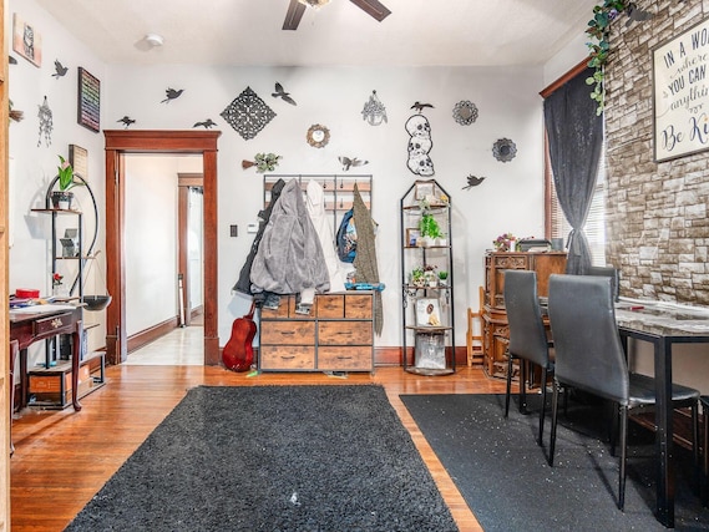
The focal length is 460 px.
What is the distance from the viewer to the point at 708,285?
92.9 inches

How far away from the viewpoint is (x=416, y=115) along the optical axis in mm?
4209

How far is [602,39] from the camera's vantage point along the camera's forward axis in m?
3.22

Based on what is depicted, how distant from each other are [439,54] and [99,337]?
3889mm

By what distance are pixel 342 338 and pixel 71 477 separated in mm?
2142

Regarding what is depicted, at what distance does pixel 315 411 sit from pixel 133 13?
10.1 ft

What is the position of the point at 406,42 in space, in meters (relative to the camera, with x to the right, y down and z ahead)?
(0.43, -1.82, 3.72)

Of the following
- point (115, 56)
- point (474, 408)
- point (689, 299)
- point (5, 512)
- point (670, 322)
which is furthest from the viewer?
point (115, 56)

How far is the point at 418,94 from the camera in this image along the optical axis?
4209mm

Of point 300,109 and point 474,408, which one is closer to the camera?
point 474,408

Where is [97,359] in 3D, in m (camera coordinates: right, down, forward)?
(-2.13, 0.78, 3.78)

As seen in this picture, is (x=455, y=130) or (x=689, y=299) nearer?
(x=689, y=299)

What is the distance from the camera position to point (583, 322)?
76.9 inches

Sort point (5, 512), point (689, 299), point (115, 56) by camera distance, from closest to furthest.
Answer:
point (5, 512) < point (689, 299) < point (115, 56)

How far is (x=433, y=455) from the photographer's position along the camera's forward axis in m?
2.30

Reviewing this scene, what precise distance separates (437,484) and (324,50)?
11.1 ft

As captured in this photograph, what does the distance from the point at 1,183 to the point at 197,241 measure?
20.9 ft

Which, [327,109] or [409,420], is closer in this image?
[409,420]

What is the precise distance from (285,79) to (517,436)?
3.47 metres

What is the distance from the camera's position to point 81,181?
3.64m

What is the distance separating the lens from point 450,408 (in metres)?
3.00

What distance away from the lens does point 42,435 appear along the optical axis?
2.54 metres

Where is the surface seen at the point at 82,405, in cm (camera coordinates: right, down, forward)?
(-182, 94, 305)
